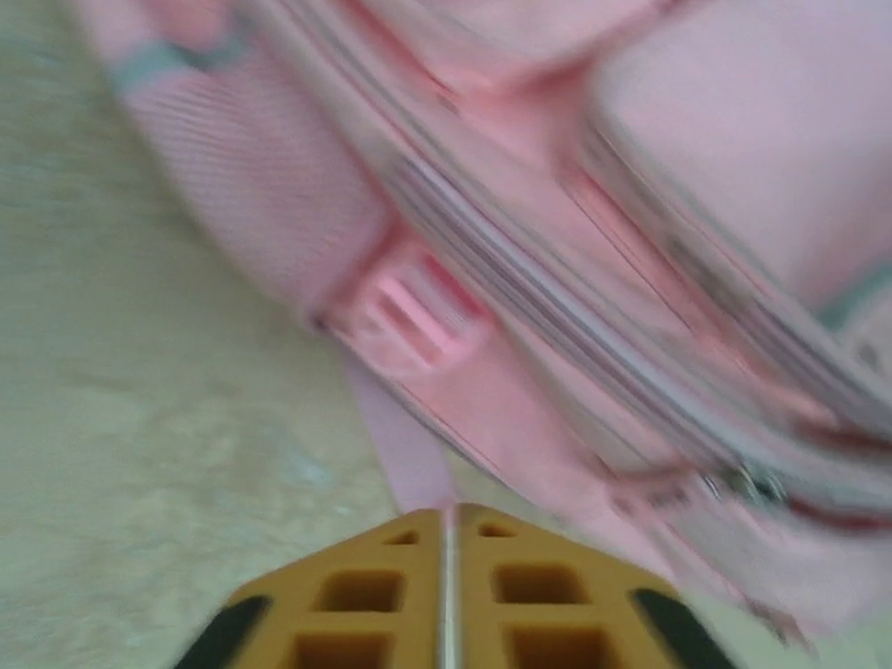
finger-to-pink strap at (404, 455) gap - 12.8 centimeters
